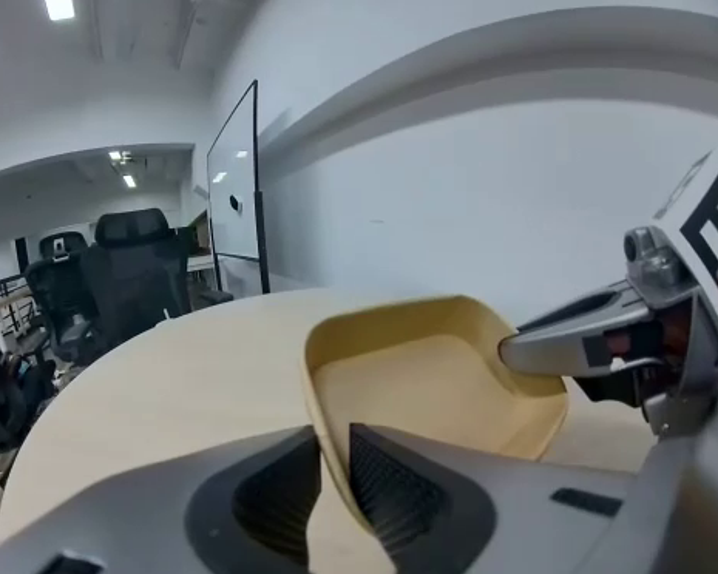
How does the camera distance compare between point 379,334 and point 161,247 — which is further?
point 161,247

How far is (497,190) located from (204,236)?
14.664 feet

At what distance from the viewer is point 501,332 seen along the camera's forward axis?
16.2cm

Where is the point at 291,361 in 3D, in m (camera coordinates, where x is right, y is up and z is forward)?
(-0.111, -0.123, 0.357)

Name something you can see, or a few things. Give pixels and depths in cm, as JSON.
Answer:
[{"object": "container", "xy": [431, 383], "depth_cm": 15.3}]

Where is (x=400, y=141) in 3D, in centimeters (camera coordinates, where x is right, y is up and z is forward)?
(15.9, 53.2, 79.2)

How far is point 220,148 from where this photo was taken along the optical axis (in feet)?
4.37

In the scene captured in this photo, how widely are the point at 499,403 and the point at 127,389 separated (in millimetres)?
453

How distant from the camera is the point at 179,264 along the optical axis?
942 millimetres

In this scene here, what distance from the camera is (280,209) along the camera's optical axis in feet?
4.86

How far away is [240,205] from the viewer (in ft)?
3.67

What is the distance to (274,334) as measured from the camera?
0.46 meters

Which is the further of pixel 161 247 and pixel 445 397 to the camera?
pixel 161 247

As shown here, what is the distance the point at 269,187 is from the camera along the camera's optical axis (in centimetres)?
155.8

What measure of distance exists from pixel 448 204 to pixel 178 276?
118.9 cm

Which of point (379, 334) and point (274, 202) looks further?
point (274, 202)

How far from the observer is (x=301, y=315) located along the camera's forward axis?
56.4 centimetres

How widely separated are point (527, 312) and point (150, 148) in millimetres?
3601
